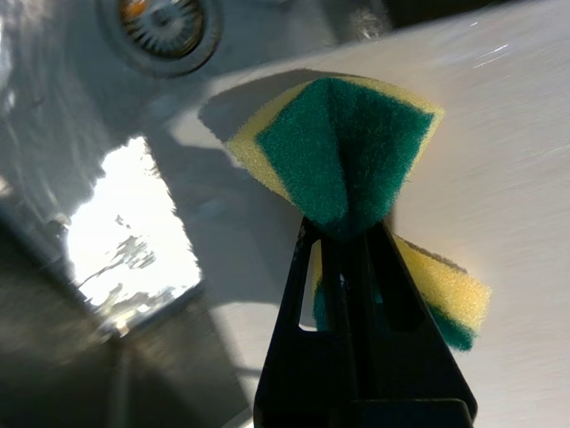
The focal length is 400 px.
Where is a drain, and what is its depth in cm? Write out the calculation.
Location: (163, 31)
Endpoints: (109, 38), (218, 38)
Size in the image = 218 - 109 = 109 px
Physical size ≈ 11.0 cm
Depth = focal length * physical size / size in the image = 400 * 11.0 / 109 = 40.4 cm
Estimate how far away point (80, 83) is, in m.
0.393
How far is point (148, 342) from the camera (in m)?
0.442
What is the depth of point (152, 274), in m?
0.439
